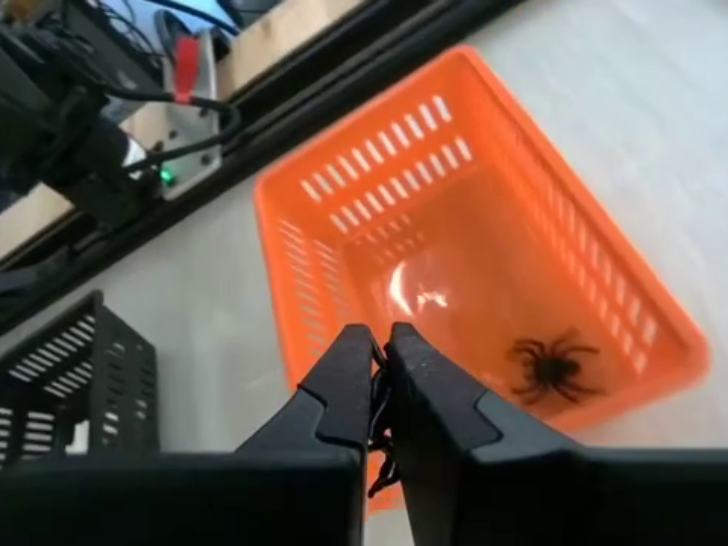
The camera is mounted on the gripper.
Operator: I want to know how far the orange tray at (x=466, y=273) is from the camera.
Robot: about 217 millimeters
Operator: Is it the spot at pixel (x=232, y=260) or the black spider at (x=552, y=364) that's closer to the camera?
Robot: the black spider at (x=552, y=364)
Operator: What's the z-distance of the spot at pixel (x=422, y=72) from the camera?
Robot: about 206 millimeters
Operator: Looking at this photo, what's the depth of the spot at pixel (x=348, y=423)?
Robot: about 65 millimeters
Operator: From where this photo was taken, how far away is the spot at pixel (x=14, y=116)?
Robot: about 254 millimeters
Operator: What's the distance to the spot at pixel (x=316, y=244) from the camera position?
Robot: about 239 millimeters
Operator: what is distance between the orange tray at (x=466, y=273) and the black spider at (x=552, y=364)
Robot: about 54 millimeters
